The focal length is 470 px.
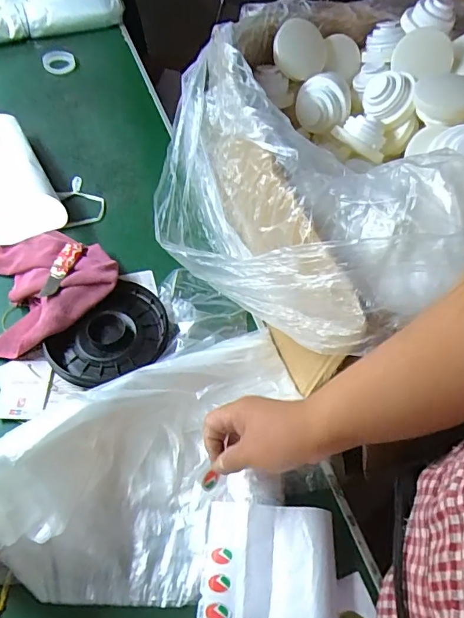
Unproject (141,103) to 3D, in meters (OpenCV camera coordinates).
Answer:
(-0.168, -0.379, 0.867)

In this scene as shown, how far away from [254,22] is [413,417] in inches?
25.49

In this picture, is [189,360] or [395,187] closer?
[395,187]

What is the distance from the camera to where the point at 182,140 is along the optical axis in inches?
26.55

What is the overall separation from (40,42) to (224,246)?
672 mm

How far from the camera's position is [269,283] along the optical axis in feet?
1.506

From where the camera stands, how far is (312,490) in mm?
484

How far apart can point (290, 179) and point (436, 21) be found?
1.574ft

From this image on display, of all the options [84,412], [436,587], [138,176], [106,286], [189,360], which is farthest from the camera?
[138,176]

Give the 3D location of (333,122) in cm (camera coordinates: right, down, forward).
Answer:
(16.0, -29.3, 73.9)

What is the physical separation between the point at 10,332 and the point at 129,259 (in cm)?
18.2

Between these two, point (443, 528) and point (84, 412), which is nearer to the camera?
point (443, 528)

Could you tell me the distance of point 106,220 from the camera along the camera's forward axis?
0.691 meters

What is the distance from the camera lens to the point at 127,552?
17.58 inches

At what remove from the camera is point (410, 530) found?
342mm

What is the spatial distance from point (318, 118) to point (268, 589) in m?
0.640

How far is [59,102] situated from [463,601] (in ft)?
2.987

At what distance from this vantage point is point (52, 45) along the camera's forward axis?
3.058 ft

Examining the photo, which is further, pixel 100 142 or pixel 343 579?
pixel 100 142

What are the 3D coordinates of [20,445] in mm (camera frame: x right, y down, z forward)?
(-184, 119, 411)

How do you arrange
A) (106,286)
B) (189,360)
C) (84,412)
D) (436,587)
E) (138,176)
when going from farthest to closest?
(138,176) → (106,286) → (189,360) → (84,412) → (436,587)

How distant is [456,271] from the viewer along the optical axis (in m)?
0.399

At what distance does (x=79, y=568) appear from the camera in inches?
16.97
